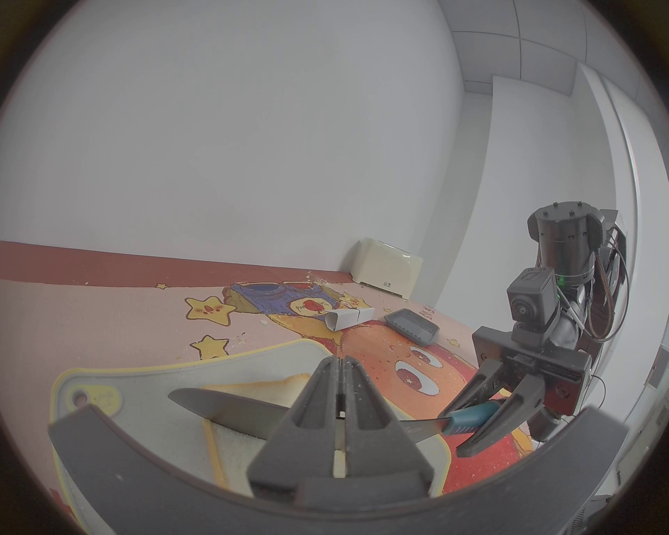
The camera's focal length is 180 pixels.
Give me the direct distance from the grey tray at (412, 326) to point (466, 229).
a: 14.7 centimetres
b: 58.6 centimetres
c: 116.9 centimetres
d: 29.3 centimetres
c
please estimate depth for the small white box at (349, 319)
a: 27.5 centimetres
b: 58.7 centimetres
a
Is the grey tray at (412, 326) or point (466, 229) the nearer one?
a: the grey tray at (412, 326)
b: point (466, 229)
a
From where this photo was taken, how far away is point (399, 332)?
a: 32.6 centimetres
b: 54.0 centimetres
a
